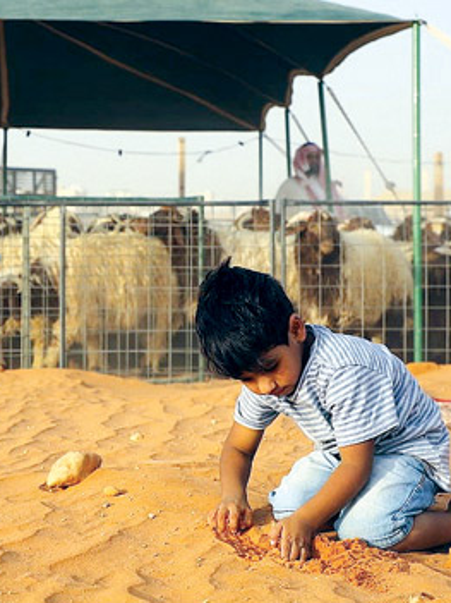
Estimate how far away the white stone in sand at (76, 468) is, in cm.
466.4
